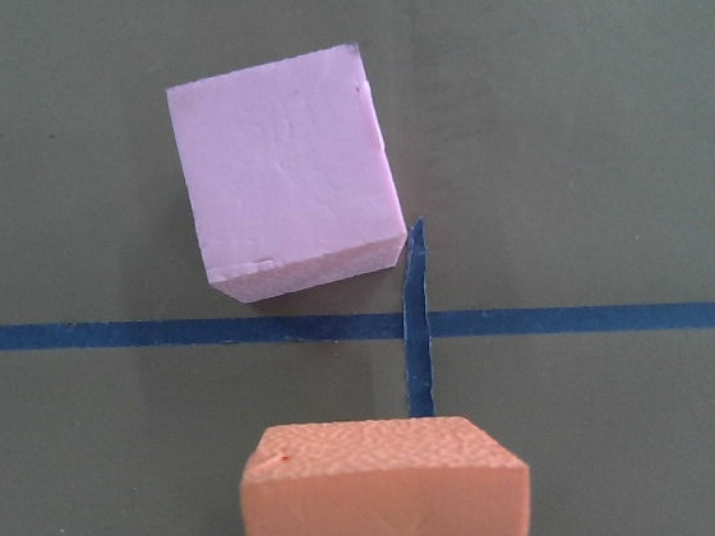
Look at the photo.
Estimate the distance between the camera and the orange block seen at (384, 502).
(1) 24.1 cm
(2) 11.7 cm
2
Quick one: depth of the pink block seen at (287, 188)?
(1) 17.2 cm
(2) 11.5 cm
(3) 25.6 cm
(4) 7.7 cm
1
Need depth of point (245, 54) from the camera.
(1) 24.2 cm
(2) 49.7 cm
1
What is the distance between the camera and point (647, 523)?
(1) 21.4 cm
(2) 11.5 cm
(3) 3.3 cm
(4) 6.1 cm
1
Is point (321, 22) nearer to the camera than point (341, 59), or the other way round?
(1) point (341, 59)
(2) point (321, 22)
1
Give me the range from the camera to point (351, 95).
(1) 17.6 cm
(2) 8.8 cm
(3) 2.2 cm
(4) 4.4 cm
1
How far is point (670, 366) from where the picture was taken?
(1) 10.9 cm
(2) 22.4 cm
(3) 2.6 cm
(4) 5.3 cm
2
